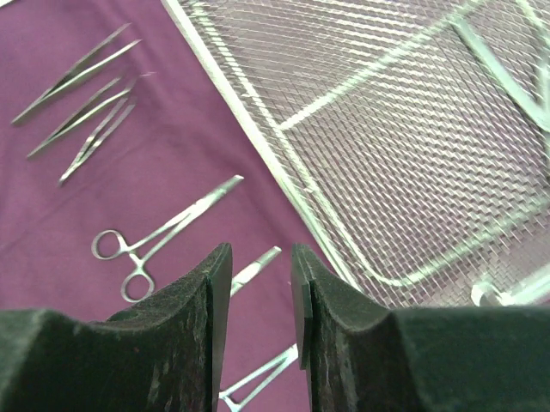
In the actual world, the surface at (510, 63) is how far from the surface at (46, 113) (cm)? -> 38.0 cm
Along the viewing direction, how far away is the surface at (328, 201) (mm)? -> 268 mm
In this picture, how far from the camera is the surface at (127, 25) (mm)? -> 280 mm
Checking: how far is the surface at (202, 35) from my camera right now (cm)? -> 27.4 cm
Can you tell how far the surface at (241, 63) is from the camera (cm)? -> 27.3 cm
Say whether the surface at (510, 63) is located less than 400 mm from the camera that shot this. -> yes
